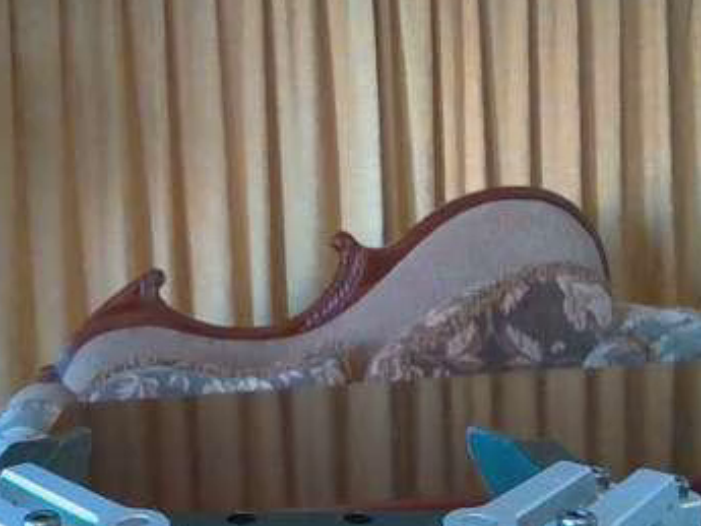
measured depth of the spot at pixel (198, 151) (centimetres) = 279.1
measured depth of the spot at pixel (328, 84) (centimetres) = 288.4
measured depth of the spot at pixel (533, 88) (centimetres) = 307.9
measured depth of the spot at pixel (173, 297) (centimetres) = 281.2
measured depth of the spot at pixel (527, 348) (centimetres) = 218.9
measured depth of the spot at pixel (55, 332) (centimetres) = 273.4
